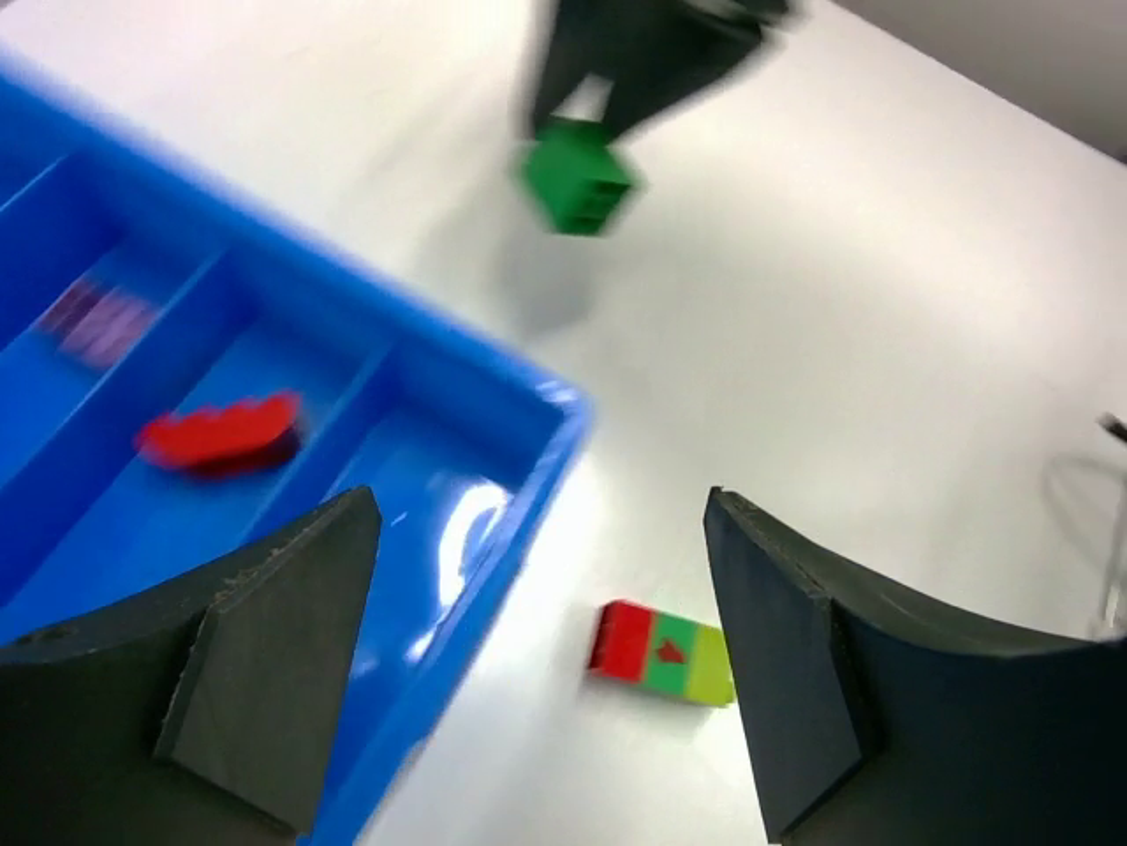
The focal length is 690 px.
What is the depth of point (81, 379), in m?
0.319
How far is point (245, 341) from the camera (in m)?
0.337
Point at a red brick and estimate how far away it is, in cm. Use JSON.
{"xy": [220, 432], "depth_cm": 29.0}
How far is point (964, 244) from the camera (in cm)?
45.0
